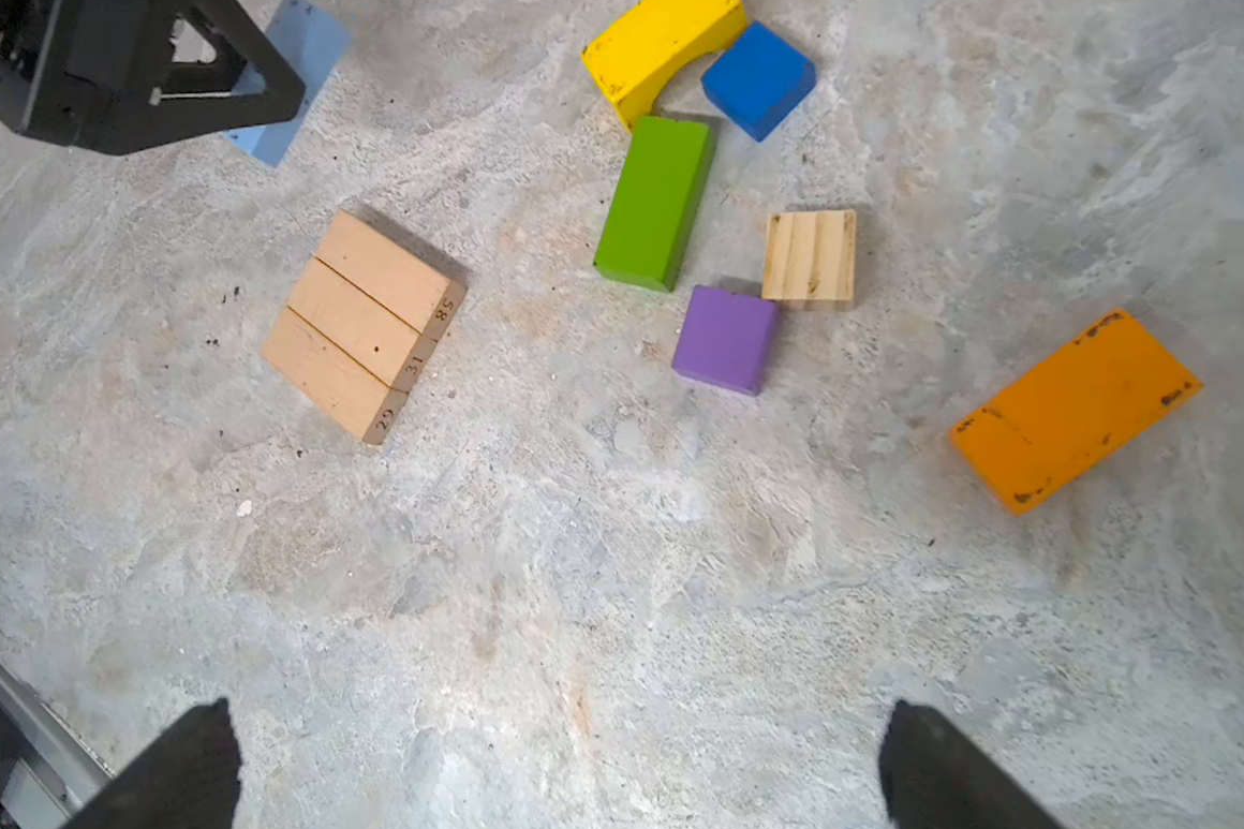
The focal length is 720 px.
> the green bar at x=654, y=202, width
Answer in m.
approx. 0.032m
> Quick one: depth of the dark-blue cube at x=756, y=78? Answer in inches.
approx. 10.5in
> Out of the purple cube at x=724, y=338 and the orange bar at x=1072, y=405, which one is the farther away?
the purple cube
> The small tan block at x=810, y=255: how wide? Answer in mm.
approx. 29mm
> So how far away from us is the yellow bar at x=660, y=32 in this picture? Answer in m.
approx. 0.272m
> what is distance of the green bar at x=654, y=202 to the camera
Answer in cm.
approx. 27.3cm
